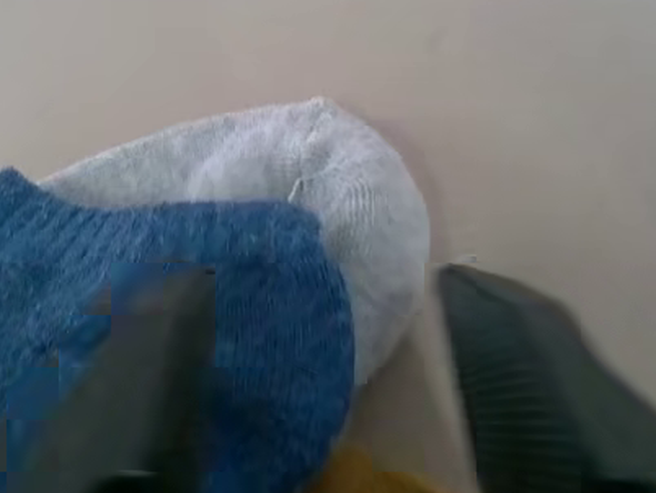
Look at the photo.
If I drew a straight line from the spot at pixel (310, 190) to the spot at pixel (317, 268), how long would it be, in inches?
Close to 1 inch.
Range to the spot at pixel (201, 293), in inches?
4 inches, roughly.
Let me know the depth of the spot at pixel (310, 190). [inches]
5 inches or so.
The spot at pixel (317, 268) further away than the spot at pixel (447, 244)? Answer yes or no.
no
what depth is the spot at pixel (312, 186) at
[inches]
Approximately 5 inches.
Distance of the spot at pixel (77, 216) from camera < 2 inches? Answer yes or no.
no
